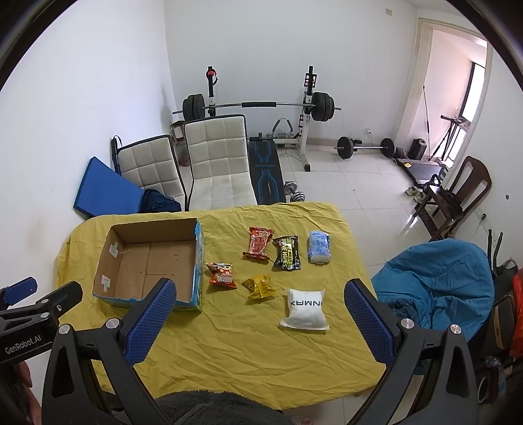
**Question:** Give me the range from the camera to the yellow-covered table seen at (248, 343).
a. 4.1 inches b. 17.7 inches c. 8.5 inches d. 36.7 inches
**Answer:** b. 17.7 inches

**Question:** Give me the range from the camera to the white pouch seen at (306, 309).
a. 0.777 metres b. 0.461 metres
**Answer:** b. 0.461 metres

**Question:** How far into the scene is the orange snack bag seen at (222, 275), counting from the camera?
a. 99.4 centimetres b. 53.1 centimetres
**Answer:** b. 53.1 centimetres

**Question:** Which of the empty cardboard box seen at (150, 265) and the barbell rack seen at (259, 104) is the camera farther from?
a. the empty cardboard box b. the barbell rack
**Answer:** b. the barbell rack

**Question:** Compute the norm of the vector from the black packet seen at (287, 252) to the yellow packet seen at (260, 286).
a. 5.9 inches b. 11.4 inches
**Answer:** a. 5.9 inches

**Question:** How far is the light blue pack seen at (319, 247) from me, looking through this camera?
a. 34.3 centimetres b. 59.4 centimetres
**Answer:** b. 59.4 centimetres

